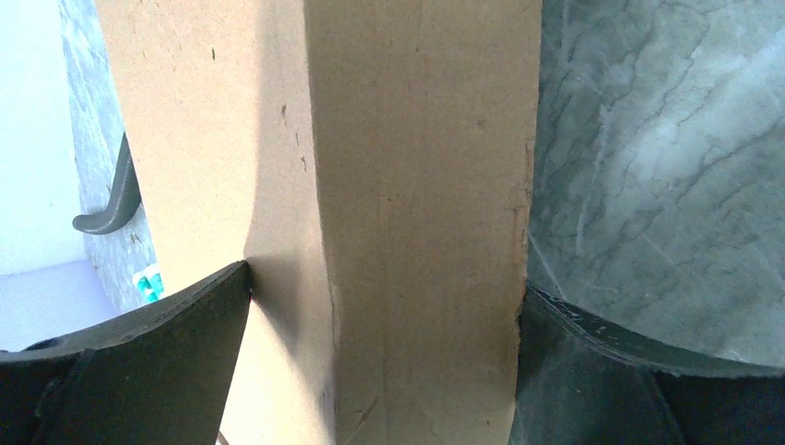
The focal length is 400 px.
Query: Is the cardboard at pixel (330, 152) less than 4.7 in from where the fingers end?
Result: yep
